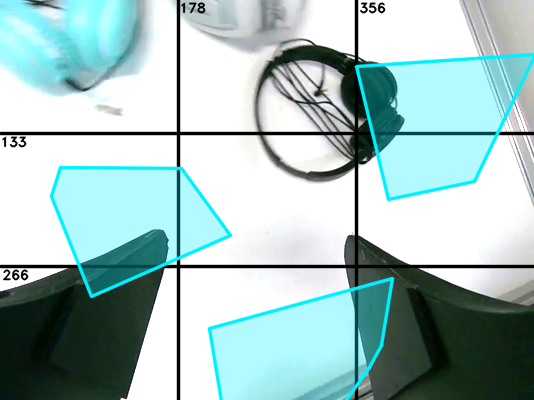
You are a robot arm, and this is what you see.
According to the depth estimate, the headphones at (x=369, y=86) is 0.402 m from the camera.
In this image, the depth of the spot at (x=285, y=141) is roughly 0.423 m.
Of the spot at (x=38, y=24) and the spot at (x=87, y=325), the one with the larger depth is the spot at (x=38, y=24).
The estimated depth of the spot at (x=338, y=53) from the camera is 0.424 m.
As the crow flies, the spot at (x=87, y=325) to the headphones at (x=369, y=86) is 0.401 m.
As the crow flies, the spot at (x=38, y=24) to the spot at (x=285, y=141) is 0.278 m.
